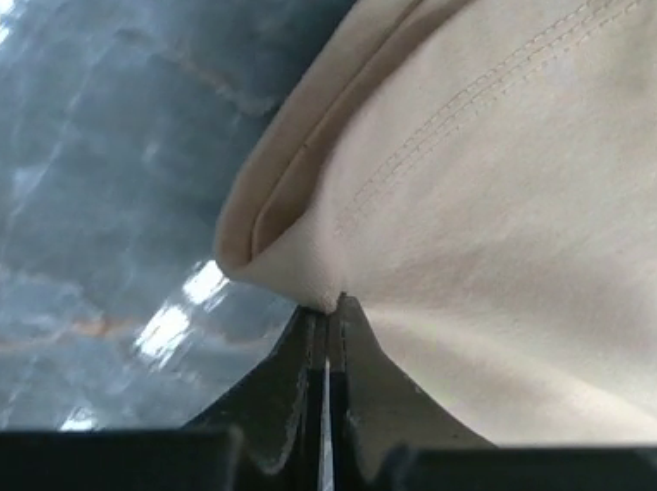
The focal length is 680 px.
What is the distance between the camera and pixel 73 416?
0.171 m

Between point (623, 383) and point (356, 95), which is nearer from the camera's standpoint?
point (356, 95)

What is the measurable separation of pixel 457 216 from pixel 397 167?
0.81 inches

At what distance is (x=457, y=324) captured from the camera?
0.175 m

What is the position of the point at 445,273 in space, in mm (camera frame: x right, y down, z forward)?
(29, 7, 167)

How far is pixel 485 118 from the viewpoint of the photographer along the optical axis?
0.151 meters

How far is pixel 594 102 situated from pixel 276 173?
0.075m

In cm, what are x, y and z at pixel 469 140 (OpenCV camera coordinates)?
(3.2, -2.4, 15.3)

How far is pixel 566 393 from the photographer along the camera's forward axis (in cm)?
19.5

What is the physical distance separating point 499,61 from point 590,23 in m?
0.022

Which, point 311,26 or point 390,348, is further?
point 390,348

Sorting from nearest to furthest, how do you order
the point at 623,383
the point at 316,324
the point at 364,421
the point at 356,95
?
the point at 364,421
the point at 316,324
the point at 356,95
the point at 623,383

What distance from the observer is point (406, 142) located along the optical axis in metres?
0.150

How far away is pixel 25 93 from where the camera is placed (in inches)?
5.28

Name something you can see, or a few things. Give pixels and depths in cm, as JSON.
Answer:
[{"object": "tan t-shirt", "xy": [602, 159], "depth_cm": 16.2}]

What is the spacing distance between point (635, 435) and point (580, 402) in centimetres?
2.7

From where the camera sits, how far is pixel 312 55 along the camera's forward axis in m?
0.142

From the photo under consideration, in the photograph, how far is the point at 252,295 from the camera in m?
0.166
